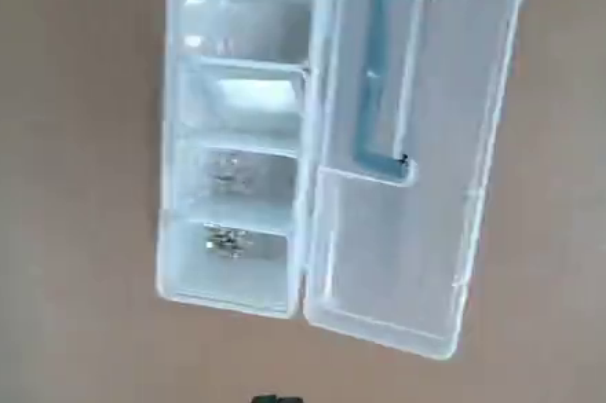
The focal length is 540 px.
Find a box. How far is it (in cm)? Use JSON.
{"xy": [336, 121], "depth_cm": 35.8}
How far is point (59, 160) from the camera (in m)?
0.498
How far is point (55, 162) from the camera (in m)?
0.499
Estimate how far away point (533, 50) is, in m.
0.403
